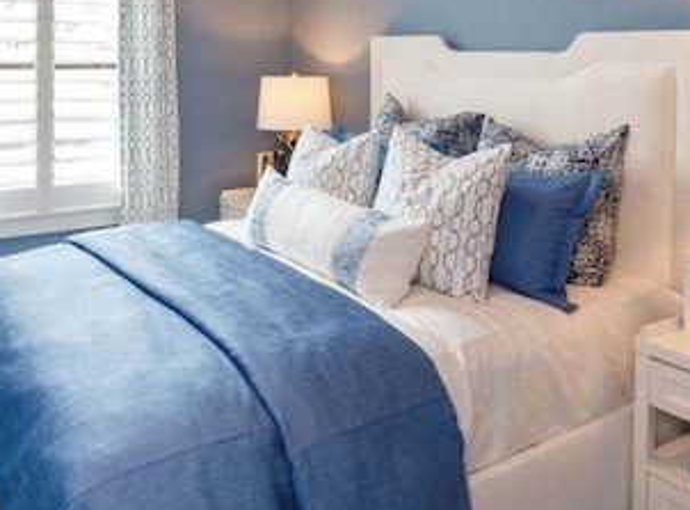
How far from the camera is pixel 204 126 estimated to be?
4.11 meters

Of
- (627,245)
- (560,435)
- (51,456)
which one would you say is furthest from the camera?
(627,245)

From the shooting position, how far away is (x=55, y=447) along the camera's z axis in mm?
1419

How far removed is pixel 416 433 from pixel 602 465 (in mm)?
755

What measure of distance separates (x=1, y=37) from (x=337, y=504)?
2.77 metres

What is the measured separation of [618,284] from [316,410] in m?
1.32

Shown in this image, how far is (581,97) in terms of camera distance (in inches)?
108

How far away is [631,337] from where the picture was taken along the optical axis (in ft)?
7.81

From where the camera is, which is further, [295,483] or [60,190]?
[60,190]

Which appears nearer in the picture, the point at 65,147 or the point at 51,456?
the point at 51,456

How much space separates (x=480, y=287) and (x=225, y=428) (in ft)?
3.38

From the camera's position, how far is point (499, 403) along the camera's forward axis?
201 cm

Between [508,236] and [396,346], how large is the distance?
2.27 ft

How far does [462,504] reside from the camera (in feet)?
5.96

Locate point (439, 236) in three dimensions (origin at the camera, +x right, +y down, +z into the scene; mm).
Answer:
(268, -61, 2312)

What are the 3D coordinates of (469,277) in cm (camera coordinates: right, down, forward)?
(35, 6, 228)

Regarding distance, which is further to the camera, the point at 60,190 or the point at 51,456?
the point at 60,190

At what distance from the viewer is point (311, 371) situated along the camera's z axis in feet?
5.56

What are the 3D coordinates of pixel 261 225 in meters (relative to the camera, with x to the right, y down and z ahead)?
(-0.30, -0.11, 2.68)

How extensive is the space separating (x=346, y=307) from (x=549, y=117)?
4.14 feet

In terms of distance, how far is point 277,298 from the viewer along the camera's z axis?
2060 mm

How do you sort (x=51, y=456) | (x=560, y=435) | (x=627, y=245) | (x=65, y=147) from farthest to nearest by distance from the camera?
(x=65, y=147)
(x=627, y=245)
(x=560, y=435)
(x=51, y=456)

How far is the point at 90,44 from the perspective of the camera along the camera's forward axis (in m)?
3.58
